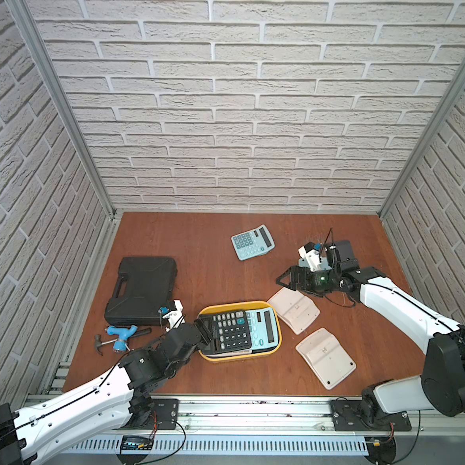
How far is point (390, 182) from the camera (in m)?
1.148
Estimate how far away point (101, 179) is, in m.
1.128
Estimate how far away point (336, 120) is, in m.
0.955
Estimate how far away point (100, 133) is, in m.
0.993
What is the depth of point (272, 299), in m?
0.964
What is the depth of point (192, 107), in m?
0.921
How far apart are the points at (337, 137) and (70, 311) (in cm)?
110.5
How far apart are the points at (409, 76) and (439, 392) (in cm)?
84.7
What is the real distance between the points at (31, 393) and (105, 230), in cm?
63.1
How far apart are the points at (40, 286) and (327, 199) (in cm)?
108.1
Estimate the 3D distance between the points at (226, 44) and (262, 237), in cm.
63.5
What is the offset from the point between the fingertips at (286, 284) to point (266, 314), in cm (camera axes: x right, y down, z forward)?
-5.9, 9.3, 1.1
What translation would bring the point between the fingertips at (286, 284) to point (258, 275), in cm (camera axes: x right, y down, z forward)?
-7.0, -0.4, 17.7
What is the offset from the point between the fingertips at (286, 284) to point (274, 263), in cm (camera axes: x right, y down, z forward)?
-0.6, -4.6, 21.2
